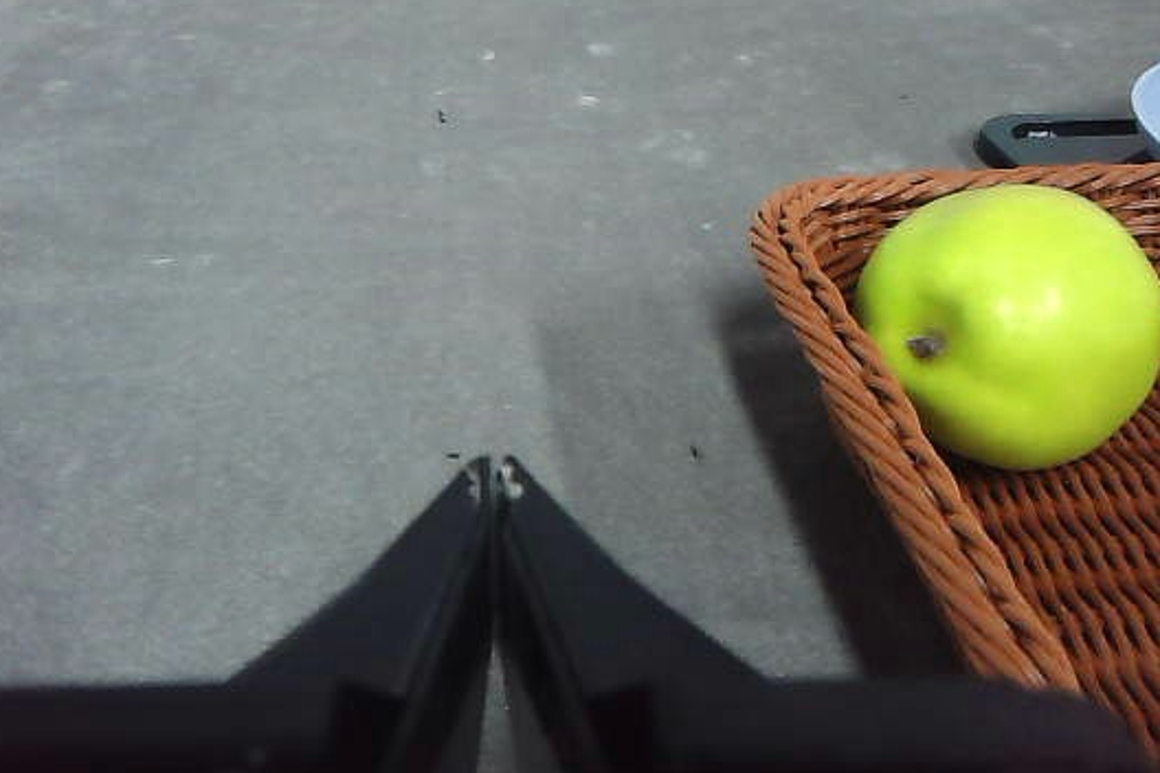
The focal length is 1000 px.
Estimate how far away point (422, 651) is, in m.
0.08
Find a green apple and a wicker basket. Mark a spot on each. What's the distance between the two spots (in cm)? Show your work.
Green apple: pixel (1011, 304), depth ≈ 23.4 cm
Wicker basket: pixel (1051, 567), depth ≈ 24.7 cm
Gap across the image ≈ 6.7 cm
Depth gap = 24.7 - 23.4 = 1.3 cm
Distance = √(gap across the image² + depth gap²) = √(6.7² + 1.3²) = 6.8 cm
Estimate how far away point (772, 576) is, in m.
0.26
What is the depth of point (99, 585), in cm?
26.8
